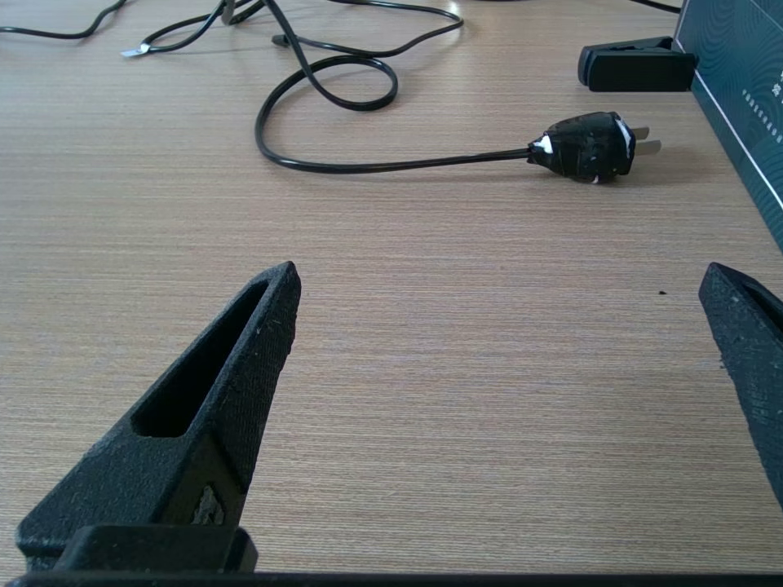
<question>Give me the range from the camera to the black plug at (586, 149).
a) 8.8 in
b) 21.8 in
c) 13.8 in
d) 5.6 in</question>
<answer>a) 8.8 in</answer>
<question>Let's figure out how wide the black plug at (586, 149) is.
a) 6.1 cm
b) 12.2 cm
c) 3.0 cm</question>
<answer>c) 3.0 cm</answer>
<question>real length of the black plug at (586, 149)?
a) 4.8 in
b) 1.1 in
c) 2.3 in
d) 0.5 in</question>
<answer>c) 2.3 in</answer>
